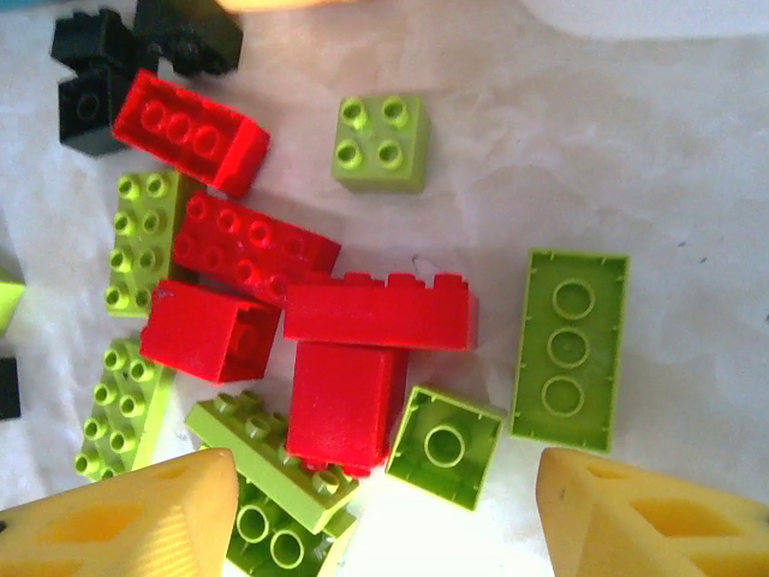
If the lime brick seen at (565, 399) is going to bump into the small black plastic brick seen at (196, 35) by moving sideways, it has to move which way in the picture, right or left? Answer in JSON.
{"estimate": "left"}
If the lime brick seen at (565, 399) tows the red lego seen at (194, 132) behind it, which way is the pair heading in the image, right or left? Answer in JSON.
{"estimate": "right"}
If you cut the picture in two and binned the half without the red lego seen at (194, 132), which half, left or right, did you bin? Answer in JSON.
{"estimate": "right"}
